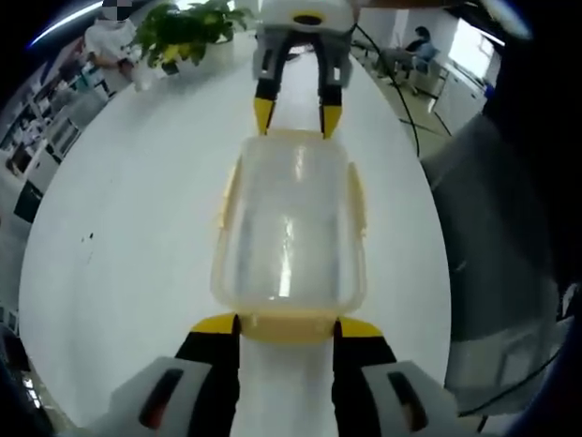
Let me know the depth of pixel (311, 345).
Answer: 0.174 m
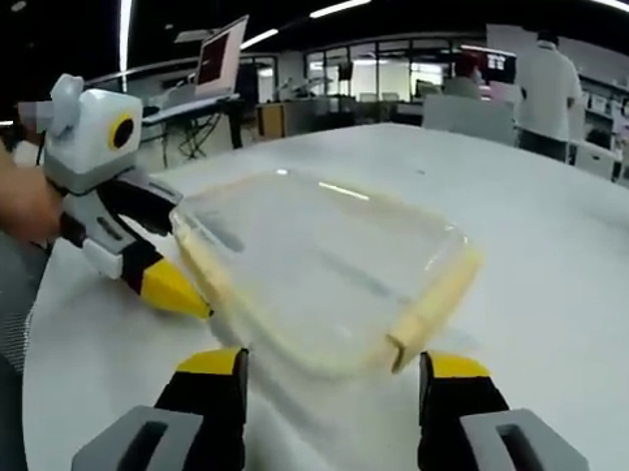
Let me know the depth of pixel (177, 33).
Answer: 3.785 m
